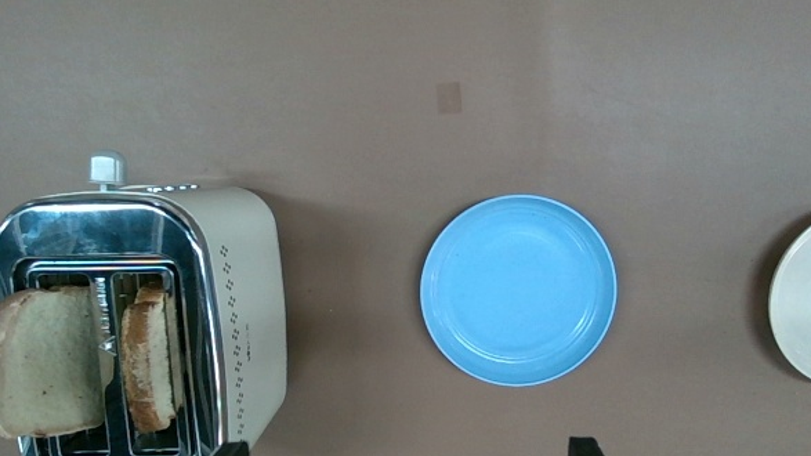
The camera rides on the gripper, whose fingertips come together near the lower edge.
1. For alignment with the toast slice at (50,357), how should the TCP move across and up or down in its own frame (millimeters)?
259 left, 28 down
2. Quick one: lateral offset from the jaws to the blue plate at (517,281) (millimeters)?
83 right
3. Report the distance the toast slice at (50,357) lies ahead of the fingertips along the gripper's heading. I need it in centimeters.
19.4
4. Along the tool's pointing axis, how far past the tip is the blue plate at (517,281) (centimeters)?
39.4
